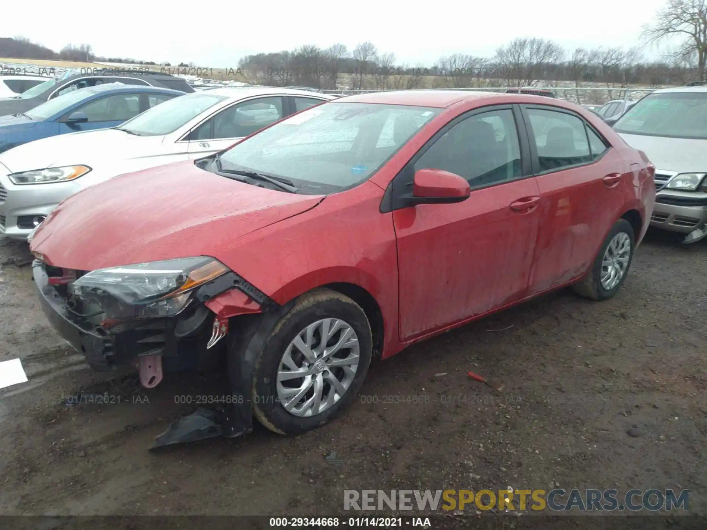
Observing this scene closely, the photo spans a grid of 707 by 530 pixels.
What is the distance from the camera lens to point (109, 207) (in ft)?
9.74

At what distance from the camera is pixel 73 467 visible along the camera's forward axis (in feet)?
8.28

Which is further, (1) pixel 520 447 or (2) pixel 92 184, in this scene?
(2) pixel 92 184

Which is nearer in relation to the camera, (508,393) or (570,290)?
(508,393)

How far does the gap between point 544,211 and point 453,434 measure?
1.65 meters

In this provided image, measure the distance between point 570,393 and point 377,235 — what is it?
1609 mm

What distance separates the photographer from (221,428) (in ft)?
8.46

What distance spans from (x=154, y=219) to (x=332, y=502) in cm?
159

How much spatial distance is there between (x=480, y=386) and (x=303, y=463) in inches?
50.5

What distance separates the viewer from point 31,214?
4.95 m

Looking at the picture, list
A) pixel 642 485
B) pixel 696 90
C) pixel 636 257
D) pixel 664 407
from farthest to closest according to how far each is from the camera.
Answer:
pixel 696 90, pixel 636 257, pixel 664 407, pixel 642 485

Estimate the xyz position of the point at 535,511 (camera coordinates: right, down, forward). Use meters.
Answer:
(0.81, 1.09, 2.40)

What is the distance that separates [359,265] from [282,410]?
817mm

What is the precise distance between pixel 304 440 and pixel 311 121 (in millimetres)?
2177

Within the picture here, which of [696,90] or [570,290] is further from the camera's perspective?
[696,90]

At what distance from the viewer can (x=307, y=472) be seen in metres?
2.54

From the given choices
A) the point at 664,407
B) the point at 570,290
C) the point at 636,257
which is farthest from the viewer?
the point at 636,257

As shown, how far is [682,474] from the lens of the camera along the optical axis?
2648 mm

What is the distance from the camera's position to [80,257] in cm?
260

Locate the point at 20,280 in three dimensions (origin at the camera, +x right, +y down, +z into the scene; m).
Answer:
(-2.94, 0.14, 4.79)

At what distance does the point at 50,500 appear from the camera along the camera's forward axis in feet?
7.61

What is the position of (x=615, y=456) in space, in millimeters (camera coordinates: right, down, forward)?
(1334, 976, 2756)

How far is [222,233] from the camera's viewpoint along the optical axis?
250 cm
